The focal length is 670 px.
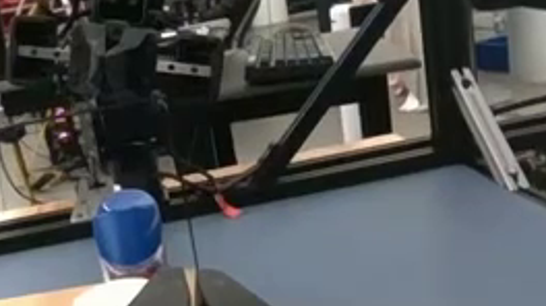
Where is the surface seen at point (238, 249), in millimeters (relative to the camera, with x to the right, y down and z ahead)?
(-30, 81, 567)

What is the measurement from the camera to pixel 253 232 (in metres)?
0.598

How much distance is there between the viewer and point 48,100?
0.552 m

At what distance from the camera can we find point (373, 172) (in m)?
0.691

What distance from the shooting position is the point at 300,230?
0.585 metres

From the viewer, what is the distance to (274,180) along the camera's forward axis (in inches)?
26.86

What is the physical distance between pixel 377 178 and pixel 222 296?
609 millimetres

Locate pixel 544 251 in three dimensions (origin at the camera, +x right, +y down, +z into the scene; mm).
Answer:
(181, 68, 503)

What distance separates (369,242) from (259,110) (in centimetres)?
30.3

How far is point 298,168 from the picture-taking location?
69.4 centimetres

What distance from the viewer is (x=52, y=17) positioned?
0.532m

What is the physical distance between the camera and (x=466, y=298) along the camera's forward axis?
1.493 feet

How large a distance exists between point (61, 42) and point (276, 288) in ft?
0.879

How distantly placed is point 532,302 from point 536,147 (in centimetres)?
43.2

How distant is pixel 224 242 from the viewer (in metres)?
0.581

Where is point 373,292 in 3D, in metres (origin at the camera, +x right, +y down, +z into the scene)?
(0.065, 0.094, 0.471)

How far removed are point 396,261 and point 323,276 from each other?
53 mm
